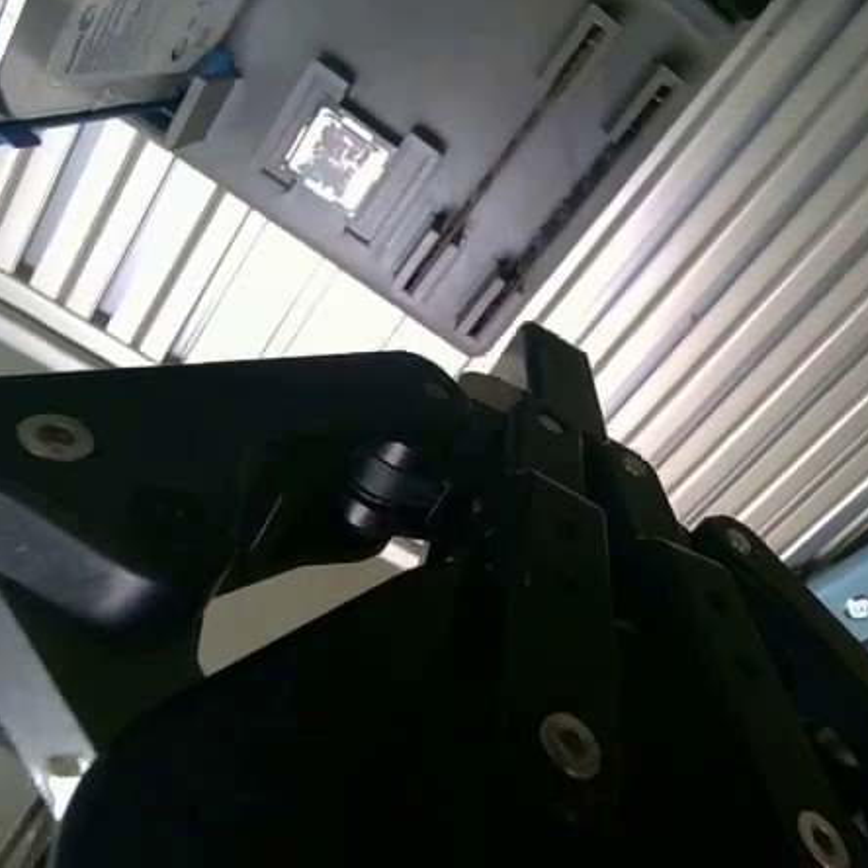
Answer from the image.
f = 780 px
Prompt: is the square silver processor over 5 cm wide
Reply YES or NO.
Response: NO

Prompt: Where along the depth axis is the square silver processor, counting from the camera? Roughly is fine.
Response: about 33 cm

